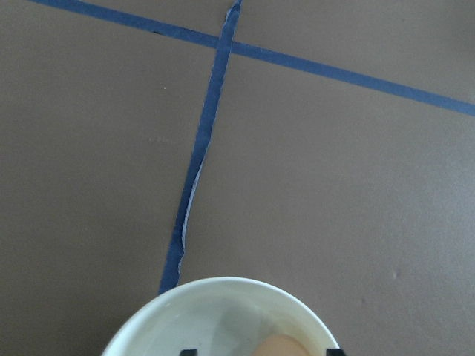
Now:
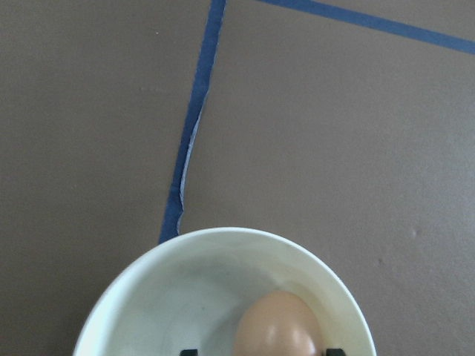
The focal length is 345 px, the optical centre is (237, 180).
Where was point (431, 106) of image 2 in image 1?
[412, 157]
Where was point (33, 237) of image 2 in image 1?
[48, 276]
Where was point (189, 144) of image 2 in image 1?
[191, 191]
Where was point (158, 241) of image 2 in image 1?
[160, 282]
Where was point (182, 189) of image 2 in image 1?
[183, 233]
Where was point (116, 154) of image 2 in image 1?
[125, 200]
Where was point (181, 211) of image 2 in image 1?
[182, 252]
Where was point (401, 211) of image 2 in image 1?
[383, 254]
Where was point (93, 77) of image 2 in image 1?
[105, 128]
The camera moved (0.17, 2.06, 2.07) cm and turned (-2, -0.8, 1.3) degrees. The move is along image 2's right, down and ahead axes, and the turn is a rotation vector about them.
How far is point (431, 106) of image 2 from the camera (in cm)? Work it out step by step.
Same point in image 1: (412, 157)
Lens distortion: small
Corrected for the turn = (412, 157) rotated by (2, 0.8, -1.3) degrees = (418, 141)
Shift in y = 141 - 106 = 35 px
Pixels from centre = 141 - 180 = -39 px
Depth = (focal length * move down - pixels from centre * move ahead) / shift = (345 * 2.06 - (-39) * 2.07) / 35 = (710.7 - (-80.73)) / 35 = 791.43 / 35 = 22.6 cm
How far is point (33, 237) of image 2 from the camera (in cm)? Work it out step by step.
Same point in image 1: (48, 276)
Lens distortion: small
Corrected for the turn = (48, 276) rotated by (2, 0.8, -1.3) degrees = (58, 267)
Shift in y = 267 - 237 = 30 px
Pixels from centre = 267 - 180 = 87 px
Depth = (focal length * move down - pixels from centre * move ahead) / shift = (345 * 2.06 - 87 * 2.07) / 30 = (710.7 - 180.09) / 30 = 530.61 / 30 = 17.7 cm
